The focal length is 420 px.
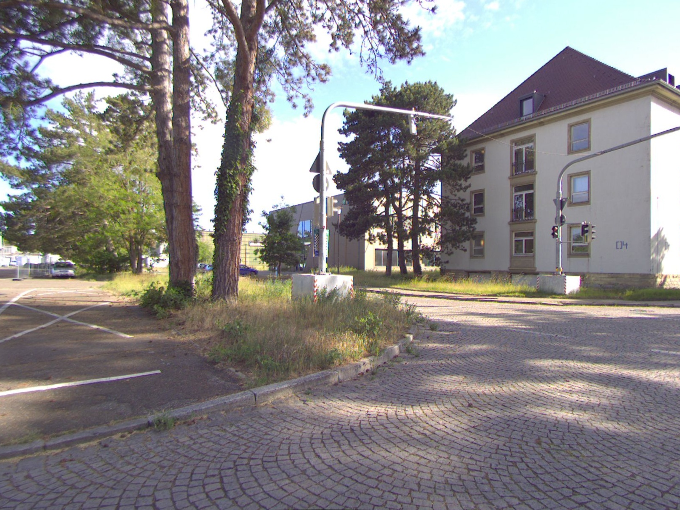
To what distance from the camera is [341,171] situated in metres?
35.6

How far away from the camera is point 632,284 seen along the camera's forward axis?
25739 millimetres

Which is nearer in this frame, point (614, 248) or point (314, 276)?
point (314, 276)

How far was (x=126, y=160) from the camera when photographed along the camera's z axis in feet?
140

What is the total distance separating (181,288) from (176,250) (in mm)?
998

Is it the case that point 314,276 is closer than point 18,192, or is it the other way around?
point 314,276

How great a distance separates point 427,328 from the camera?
31.7ft

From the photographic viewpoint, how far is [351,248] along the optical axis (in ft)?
170

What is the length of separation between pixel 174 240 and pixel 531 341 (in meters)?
8.76

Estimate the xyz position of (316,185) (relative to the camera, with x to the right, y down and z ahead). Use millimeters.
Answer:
(-762, -2117, 13257)

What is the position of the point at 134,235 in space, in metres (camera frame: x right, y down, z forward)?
(-19.13, -1.72, 38.21)

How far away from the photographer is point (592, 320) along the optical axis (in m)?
11.2

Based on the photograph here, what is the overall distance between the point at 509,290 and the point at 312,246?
41.4 ft

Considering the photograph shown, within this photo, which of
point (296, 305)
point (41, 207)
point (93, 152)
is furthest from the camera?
point (41, 207)

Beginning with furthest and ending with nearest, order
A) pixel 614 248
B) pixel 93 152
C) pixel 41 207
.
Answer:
pixel 41 207, pixel 93 152, pixel 614 248

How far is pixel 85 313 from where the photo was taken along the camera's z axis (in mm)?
9871

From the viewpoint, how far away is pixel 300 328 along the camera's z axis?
8.00m

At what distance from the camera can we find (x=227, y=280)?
1078 centimetres

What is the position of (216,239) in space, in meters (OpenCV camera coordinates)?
(-3.21, -0.40, 10.79)

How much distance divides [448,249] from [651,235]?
12402mm

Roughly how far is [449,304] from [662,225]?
21.5 m

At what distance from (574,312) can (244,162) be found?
34.8 ft

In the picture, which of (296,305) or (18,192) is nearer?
(296,305)
